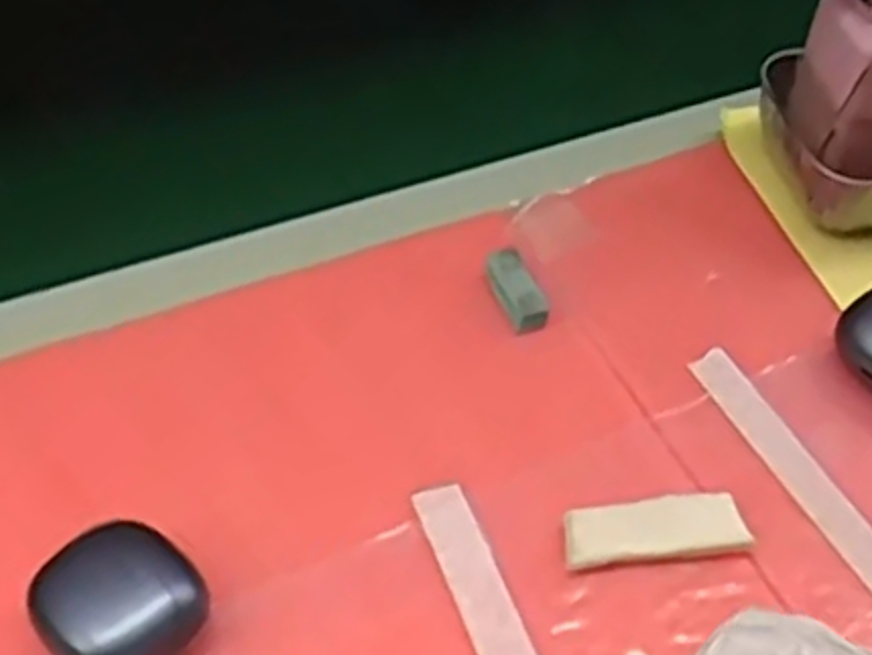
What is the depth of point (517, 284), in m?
0.523
